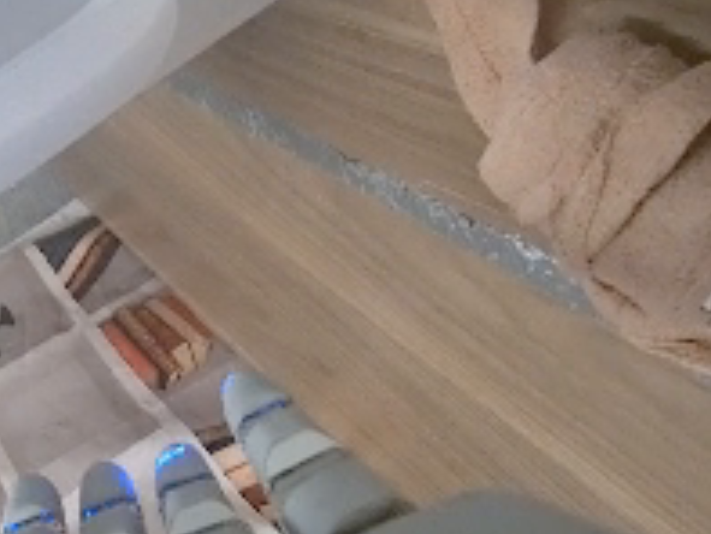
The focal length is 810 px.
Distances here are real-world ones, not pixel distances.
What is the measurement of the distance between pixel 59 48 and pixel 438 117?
0.194 metres

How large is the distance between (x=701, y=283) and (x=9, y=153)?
0.611 ft

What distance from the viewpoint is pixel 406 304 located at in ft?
1.573

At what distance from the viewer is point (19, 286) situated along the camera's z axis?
0.938m

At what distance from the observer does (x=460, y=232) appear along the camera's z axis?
0.413 metres

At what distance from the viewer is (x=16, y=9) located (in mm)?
237

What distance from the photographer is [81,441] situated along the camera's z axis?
706mm

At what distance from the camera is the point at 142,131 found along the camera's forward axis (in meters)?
0.703

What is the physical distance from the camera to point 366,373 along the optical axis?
553 mm

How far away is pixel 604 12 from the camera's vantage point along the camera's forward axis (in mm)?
306

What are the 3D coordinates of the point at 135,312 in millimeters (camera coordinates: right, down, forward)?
(-231, 39, 854)

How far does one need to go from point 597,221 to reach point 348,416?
0.371 metres

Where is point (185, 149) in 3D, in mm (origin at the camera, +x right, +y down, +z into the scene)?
(-132, -85, 645)

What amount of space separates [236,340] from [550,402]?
37.9 centimetres

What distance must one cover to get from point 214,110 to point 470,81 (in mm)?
255

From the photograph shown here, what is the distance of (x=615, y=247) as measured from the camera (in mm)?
263

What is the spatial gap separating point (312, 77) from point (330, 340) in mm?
184

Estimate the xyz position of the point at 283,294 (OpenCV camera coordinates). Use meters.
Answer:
(-0.054, 0.018, 0.606)
